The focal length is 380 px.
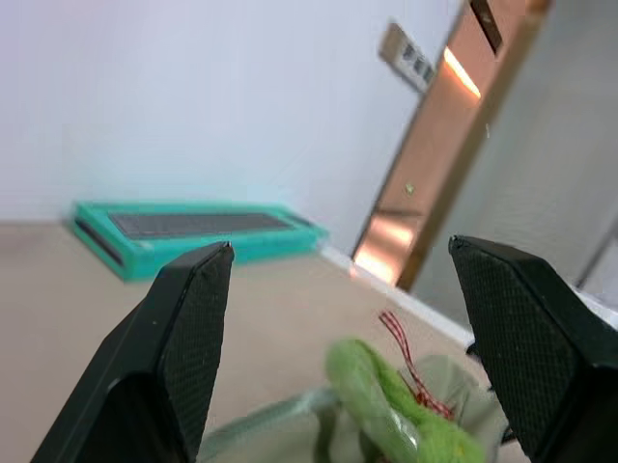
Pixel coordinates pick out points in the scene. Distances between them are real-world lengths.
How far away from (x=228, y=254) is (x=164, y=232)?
0.481 meters

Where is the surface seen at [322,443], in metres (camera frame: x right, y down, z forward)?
(0.008, 0.162, 0.283)

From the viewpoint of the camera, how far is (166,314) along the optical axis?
2.56 inches

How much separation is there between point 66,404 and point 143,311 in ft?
0.058

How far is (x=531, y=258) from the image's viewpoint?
7.6 cm

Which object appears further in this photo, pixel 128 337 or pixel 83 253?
pixel 83 253

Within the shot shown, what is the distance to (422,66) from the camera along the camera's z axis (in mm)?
1156

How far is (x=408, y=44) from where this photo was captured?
1.043 meters

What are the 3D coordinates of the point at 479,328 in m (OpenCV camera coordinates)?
(0.040, 0.024, 0.089)

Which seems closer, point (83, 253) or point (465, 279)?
point (465, 279)

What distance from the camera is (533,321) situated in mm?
67

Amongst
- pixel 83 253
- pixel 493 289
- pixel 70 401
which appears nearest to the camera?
pixel 70 401

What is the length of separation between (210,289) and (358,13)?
924mm

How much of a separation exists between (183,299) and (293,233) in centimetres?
71.3

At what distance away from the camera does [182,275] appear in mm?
75

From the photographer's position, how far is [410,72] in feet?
3.681

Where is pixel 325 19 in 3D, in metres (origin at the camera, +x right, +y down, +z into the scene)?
(0.031, -0.435, 0.791)

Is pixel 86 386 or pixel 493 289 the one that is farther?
pixel 493 289

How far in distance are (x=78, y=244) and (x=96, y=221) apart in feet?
0.142

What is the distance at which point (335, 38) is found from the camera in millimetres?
835

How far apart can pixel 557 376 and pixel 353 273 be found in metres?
0.782

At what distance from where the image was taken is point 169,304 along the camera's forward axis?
67mm

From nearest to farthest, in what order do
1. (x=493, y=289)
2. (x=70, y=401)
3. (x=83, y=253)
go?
(x=70, y=401) → (x=493, y=289) → (x=83, y=253)
